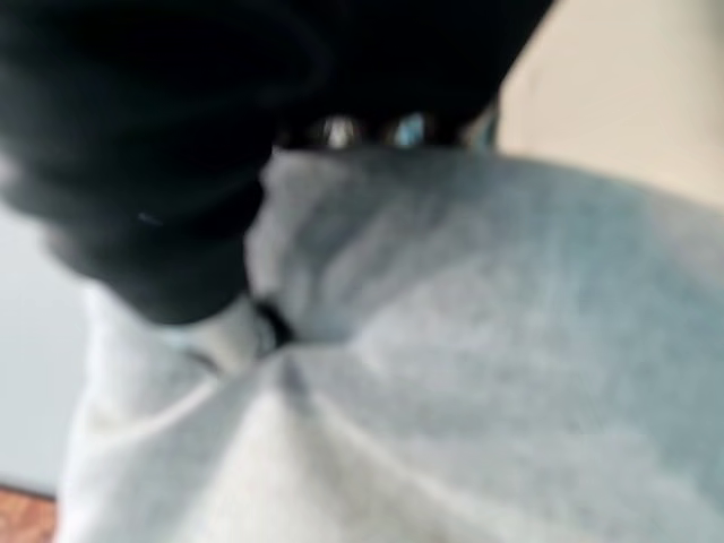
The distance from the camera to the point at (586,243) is 3.4 in.
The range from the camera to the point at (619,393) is 3.0 in.
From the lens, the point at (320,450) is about 3.2 in away.
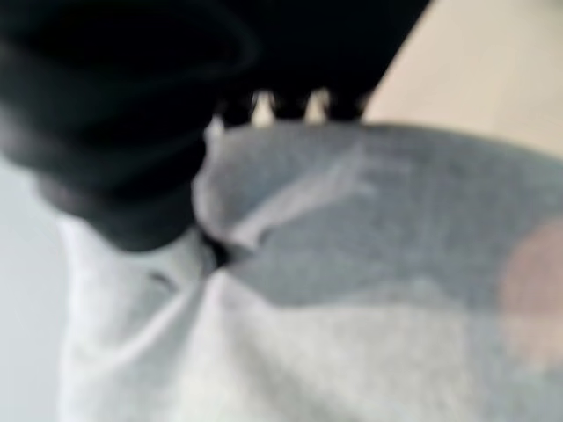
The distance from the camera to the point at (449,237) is 3.3 in.
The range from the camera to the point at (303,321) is 3.4 in.
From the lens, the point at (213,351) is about 3.4 in away.
